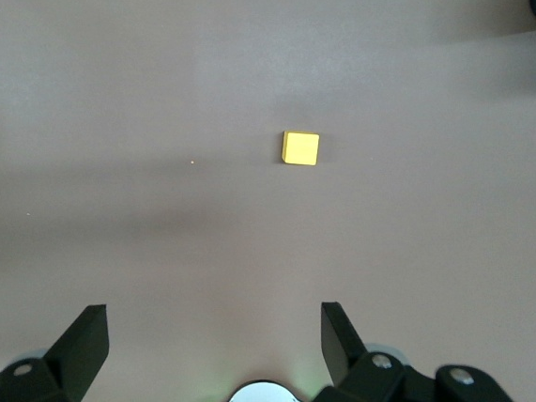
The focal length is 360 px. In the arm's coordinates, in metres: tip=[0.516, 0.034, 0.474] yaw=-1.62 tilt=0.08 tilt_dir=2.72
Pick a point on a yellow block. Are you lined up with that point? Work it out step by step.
Yellow block: at (299, 146)
Spot straight below the gripper: (237, 160)
Offset right in the image ≈ 0.100 m
Offset up in the image ≈ 0.030 m
Image right, in the arm's axes = (cos(yaw), sin(yaw)) = (cos(-1.62), sin(-1.62)) = (-0.049, -0.999)
Image up, in the arm's axes = (-sin(yaw), cos(yaw)) = (0.999, -0.049)
Move = offset right × image right + offset up × image up = 0.100 × (-0.049, -0.999) + 0.030 × (0.999, -0.049) = (0.025, -0.101) m
New position = tip + move = (0.516, 0.034) + (0.025, -0.101) = (0.541, -0.067) m
Length of the move = √(0.025² + (-0.101)²) = 0.104 m
Lined up (within 0.02 m)? 0.104 ≥ 0.02, so no
